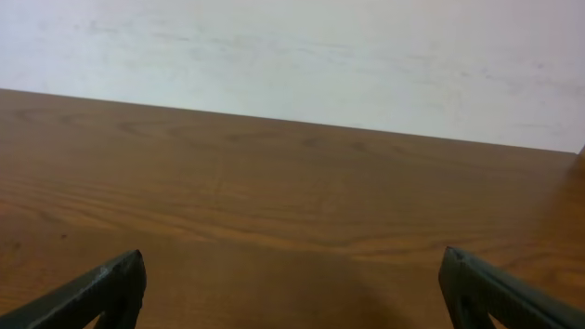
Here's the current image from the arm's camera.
What's the length of the vector from the spot at pixel (113, 122) to the spot at pixel (191, 36)? Measure in inches.
Answer: 8.2 inches
I'd like the distance from the camera to the spot at pixel (404, 264). Measure in inches.
Answer: 12.5 inches
Which is closest to the camera between the spot at pixel (171, 117) and the spot at pixel (381, 313)?
Answer: the spot at pixel (381, 313)
Compute the depth of the spot at pixel (88, 53) in camera coordinates. Measure in inches.
Answer: 22.3 inches
Is the separation between the spot at pixel (191, 36) and the camera under 50 inches? Yes or no?
Answer: yes
Camera distance of the spot at pixel (113, 122)? Measure in inches.
Answer: 21.1 inches
